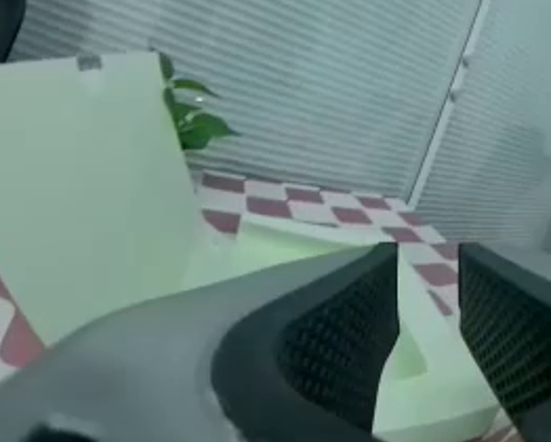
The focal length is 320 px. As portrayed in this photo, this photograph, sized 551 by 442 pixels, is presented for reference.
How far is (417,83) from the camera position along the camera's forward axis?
72.0cm

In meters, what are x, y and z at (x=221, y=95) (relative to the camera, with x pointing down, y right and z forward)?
(-0.252, -0.126, 0.684)

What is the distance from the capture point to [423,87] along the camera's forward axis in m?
0.727

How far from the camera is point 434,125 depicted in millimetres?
795

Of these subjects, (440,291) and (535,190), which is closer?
(440,291)

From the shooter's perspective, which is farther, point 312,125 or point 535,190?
point 535,190

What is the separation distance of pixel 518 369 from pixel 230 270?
42.3 cm

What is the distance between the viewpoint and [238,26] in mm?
608

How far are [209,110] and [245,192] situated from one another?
0.189 meters

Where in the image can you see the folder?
[70,169]

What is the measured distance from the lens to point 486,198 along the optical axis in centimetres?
98.6

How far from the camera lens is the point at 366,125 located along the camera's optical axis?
76.4 cm

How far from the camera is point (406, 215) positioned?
758mm

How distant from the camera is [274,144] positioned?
0.758 meters

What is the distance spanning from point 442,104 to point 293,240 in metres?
0.600

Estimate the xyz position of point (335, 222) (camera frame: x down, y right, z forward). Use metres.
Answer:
(0.005, 0.118, 0.672)

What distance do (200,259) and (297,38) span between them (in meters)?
0.476

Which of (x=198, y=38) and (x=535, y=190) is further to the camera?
(x=535, y=190)
